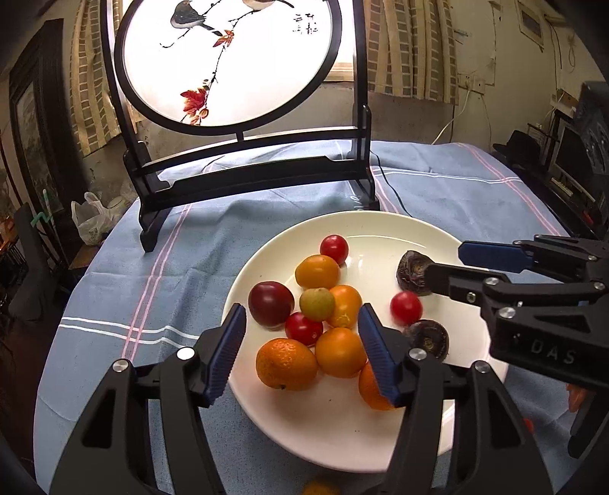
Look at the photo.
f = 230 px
Operator: hey which is further back, the point at [409, 101] or the point at [234, 112]
Robot: the point at [409, 101]
Operator: Where along the depth axis is the point at [336, 115], counting from the camera?
Robot: 0.87 m
Operator: Depth of the point at [182, 340] from the viewer?
Robot: 0.19 m
Operator: Which one is closer to the lens, the point at [172, 428] or the point at [451, 321], in this image?
Robot: the point at [172, 428]
Operator: Compute the depth of the point at [221, 188] in camera coordinates.
Robot: 0.33 m
Operator: What distance is there between the point at [221, 188] and the point at [172, 428]?
Robot: 0.33 m
